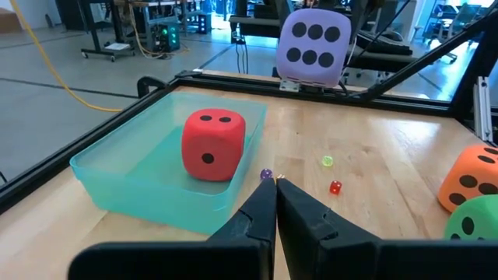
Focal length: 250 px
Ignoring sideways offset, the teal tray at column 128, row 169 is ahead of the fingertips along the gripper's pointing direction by 0.238 m.
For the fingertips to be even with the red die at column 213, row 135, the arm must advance 0.198 m.
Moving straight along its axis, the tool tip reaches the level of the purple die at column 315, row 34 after 0.227 m.
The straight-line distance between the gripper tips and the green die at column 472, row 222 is 0.253 m.
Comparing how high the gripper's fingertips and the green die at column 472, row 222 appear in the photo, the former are higher.
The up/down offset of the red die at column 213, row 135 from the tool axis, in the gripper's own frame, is 0.042 m down.
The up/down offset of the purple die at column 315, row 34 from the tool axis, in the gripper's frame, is 0.075 m up.
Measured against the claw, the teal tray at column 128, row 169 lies left.
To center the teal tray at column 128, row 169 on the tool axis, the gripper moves 0.192 m left and 0.109 m down.
